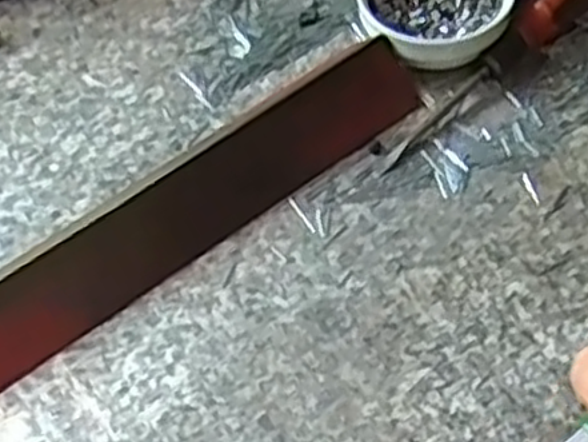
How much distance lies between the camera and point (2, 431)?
0.361m

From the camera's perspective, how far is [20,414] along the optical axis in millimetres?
364

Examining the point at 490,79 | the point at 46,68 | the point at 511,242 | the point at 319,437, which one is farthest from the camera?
the point at 46,68

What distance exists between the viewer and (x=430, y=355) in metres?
0.357

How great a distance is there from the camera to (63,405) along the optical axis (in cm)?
36.4

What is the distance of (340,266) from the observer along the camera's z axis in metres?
0.386

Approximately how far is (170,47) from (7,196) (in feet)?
0.359

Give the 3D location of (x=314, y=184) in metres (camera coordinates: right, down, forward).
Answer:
(0.009, -0.015, 0.413)

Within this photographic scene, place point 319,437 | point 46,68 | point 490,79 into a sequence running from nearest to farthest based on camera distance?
point 319,437, point 490,79, point 46,68

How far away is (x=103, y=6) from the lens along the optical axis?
49.6 centimetres

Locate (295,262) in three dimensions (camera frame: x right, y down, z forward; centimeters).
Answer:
(0.1, 1.8, 39.0)

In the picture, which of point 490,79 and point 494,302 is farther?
point 490,79

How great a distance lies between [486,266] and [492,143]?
65mm

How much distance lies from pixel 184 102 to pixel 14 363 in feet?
0.485

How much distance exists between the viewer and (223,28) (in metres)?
0.476

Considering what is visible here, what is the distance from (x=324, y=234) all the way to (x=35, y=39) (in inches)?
7.55

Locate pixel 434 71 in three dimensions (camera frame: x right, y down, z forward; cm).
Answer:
(6.6, -6.9, 43.7)

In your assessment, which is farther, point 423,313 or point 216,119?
point 216,119

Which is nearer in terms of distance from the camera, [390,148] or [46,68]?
[390,148]

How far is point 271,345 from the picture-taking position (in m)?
0.368

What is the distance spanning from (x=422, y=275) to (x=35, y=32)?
0.241 metres

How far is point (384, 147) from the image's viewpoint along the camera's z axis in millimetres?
421

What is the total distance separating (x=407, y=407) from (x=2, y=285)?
16.7 centimetres
